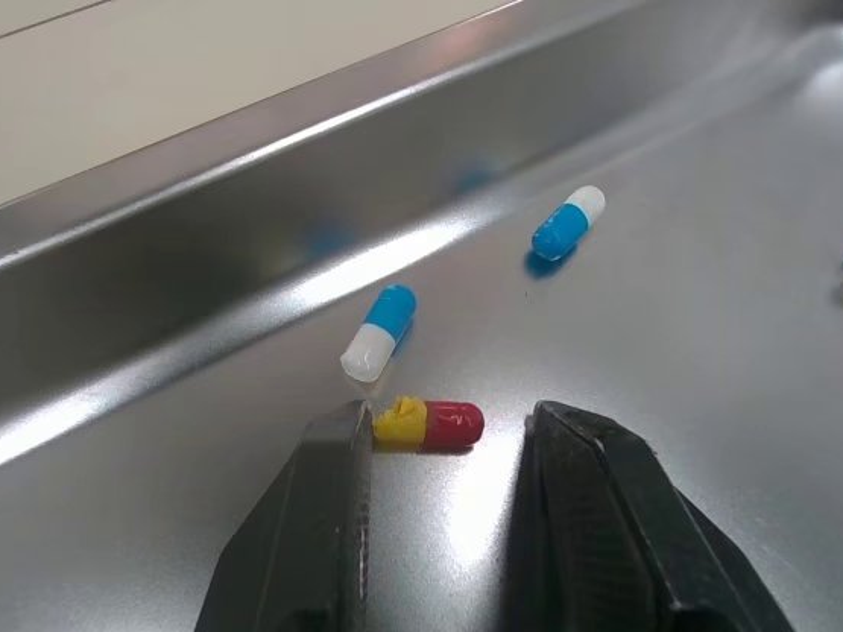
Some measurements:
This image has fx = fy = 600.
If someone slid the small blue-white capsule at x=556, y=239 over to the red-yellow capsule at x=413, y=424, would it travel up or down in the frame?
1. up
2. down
2
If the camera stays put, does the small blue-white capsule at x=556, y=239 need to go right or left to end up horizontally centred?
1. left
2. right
1
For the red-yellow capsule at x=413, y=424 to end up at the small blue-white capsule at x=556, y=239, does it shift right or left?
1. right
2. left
1
